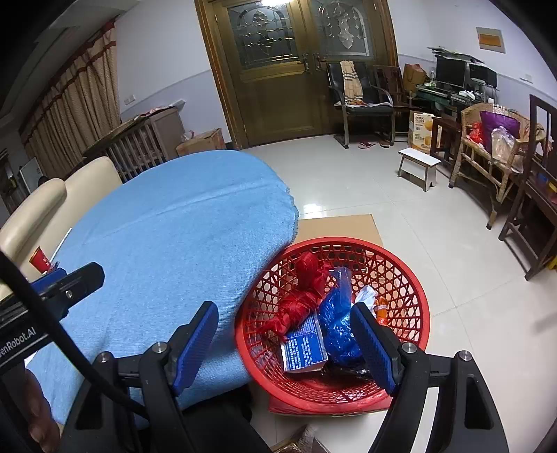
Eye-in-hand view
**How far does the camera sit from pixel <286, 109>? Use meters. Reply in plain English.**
Pixel <286, 109> sits about 2.22 metres away.

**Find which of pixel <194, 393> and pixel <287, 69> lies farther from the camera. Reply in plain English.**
Farther: pixel <287, 69>

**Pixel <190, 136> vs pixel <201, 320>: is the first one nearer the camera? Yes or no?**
No.

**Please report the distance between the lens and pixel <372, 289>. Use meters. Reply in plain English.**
Somewhere near 0.29 metres.

